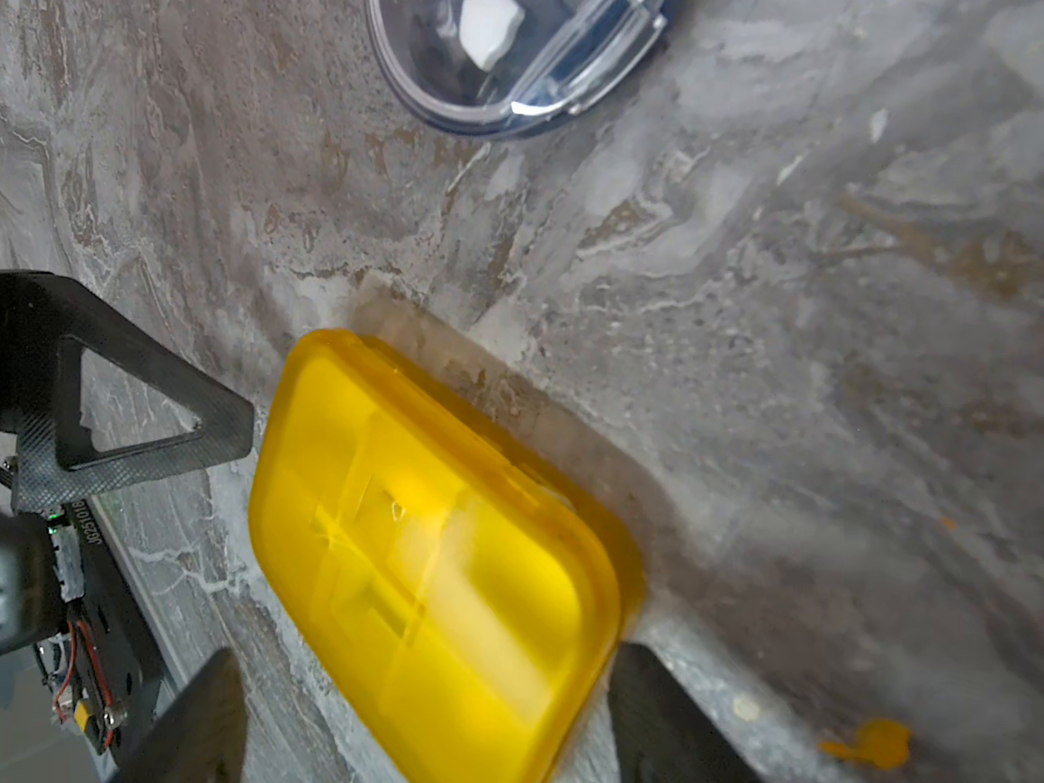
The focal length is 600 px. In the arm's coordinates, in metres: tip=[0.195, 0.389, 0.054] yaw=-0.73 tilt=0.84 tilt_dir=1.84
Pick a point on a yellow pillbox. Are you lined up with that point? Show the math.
Yellow pillbox: pixel (437, 583)
Going straight down, the gripper lands at: (513, 634)
Gap right in the image ≈ -0.018 m
Gap up in the image ≈ 0.003 m
Image right, in the arm's axes = (cos(yaw), sin(yaw)) = (cos(-0.73), sin(-0.73)) = (0.745, -0.667)
Image up, in the arm's axes = (-sin(yaw), cos(yaw)) = (0.667, 0.745)
Move = gap right * image right + gap up * image up = -0.018 * (0.745, -0.667) + 0.003 * (0.667, 0.745) = (-0.011, 0.014) m
Goal = tip + move = (0.195, 0.389) + (-0.011, 0.014) = (0.184, 0.403) m
Length of the move = sqrt((-0.011)^2 + 0.014^2) = 0.018 m
Lined up (within 0.02 m)? 0.018 < 0.02, so yes
